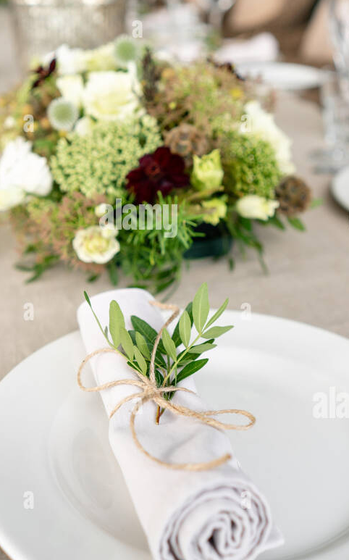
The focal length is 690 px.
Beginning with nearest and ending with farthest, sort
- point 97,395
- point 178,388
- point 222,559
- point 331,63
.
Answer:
point 222,559 < point 178,388 < point 97,395 < point 331,63

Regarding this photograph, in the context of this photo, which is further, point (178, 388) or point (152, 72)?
point (152, 72)

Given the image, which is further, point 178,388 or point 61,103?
point 61,103

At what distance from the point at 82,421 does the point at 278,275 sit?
0.34 m

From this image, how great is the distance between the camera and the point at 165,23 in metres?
2.27

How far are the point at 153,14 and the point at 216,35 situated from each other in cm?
65

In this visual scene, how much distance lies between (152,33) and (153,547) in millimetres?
1937

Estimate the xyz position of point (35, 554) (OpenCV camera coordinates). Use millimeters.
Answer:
(-73, 143, 363)

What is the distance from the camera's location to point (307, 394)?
0.53 m

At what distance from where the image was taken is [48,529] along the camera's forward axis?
382 mm

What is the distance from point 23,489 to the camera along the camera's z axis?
1.35 ft

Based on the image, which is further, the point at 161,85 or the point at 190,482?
the point at 161,85

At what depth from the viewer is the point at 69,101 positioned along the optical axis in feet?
2.44

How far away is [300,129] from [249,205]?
63 centimetres

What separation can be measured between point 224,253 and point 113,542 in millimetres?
453

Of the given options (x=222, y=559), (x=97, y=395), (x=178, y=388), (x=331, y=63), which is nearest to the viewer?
(x=222, y=559)

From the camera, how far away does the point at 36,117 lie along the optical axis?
2.54 ft

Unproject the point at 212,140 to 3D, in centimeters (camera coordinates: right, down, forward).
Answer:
(4, -15, 74)

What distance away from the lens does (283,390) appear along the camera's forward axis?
21.0 inches

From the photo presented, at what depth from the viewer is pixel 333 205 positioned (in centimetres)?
95

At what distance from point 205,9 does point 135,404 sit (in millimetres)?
1872

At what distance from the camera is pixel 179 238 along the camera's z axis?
694 mm

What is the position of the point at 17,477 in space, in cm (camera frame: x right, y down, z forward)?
(-10, 12, 42)
